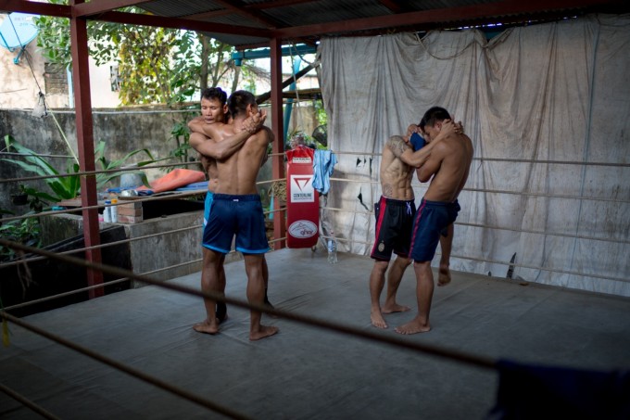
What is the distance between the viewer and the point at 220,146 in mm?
3932

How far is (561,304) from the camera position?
4848mm

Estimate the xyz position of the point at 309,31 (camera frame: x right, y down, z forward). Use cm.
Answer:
(-5, -186, 632)

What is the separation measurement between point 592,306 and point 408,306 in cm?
147

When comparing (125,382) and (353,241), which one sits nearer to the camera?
(125,382)

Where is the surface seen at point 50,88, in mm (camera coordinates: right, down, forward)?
(-5736, -2632, 13086)

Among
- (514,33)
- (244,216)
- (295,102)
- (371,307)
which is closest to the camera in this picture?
(244,216)

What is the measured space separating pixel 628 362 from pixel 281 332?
7.30 feet

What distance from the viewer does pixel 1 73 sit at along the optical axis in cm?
1218

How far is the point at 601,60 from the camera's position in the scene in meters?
5.21

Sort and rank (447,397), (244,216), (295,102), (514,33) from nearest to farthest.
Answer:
(447,397) → (244,216) → (514,33) → (295,102)

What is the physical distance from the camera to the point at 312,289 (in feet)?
17.1

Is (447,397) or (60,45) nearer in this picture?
(447,397)

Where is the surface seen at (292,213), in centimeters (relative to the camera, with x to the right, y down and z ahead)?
(-24, 4, 626)

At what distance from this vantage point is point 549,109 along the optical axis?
5516 mm

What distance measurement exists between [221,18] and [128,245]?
8.46 ft

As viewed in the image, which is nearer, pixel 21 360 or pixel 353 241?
pixel 21 360

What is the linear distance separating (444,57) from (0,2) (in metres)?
3.94

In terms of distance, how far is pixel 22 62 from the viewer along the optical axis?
12.4 metres

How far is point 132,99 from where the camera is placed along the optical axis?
11688mm

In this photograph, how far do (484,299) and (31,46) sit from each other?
37.7ft

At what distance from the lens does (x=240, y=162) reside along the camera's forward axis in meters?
3.98

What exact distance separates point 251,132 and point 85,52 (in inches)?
74.8
